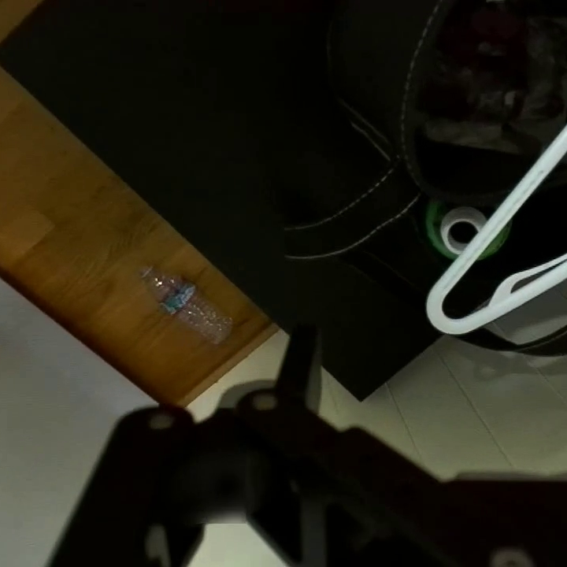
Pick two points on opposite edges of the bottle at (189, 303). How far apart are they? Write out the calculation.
Physical size ≈ 20.5 cm
Opposite edges: (143, 272), (230, 332)
Apparent size = √((230 - 143)² + (332 - 272)²) = 106 px
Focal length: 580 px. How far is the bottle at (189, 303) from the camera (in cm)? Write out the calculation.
Distance = focal length × physical size / apparent size = 580 × 20.5 / 106 = 112.2 cm
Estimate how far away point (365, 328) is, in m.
0.727
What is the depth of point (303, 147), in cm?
61.5
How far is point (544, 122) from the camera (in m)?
0.615
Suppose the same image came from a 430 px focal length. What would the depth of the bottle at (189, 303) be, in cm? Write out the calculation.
Distance = focal length × physical size / apparent size = 430 × 20.5 / 106 = 83.2 cm
